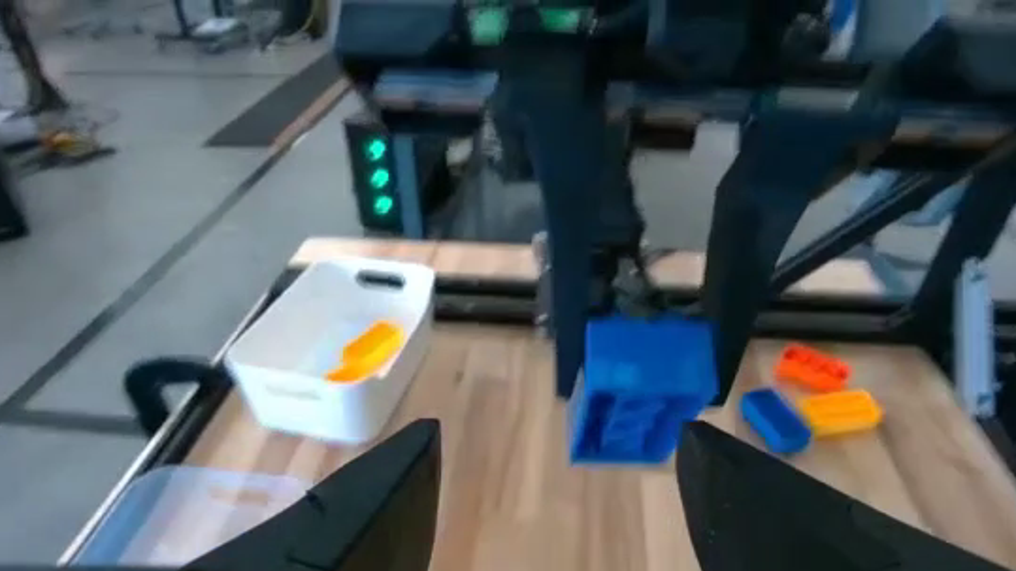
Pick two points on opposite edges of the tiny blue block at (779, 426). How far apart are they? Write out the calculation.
True size ~ 6.7 cm
Endpoints: (751, 392), (800, 451)
Apparent size = sqrt((800 - 751)**2 + (451 - 392)**2) = 77 px
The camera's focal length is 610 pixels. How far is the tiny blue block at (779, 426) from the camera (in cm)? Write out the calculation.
Depth = focal length * true size / apparent size = 610 * 6.7 / 77 = 53.1 cm
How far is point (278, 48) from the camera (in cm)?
511.9
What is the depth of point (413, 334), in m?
0.606
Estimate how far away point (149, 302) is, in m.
2.293
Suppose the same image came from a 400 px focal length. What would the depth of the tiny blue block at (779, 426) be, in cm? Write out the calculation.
Depth = focal length * true size / apparent size = 400 * 6.7 / 77 = 34.8 cm
